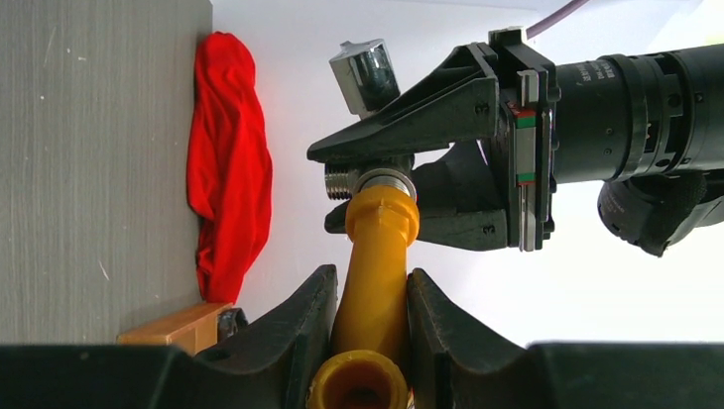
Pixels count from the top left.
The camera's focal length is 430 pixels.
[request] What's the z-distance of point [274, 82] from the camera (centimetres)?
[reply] Its depth is about 76.4 cm.
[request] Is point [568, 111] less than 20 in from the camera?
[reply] yes
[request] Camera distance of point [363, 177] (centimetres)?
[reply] Approximately 17.5 cm.
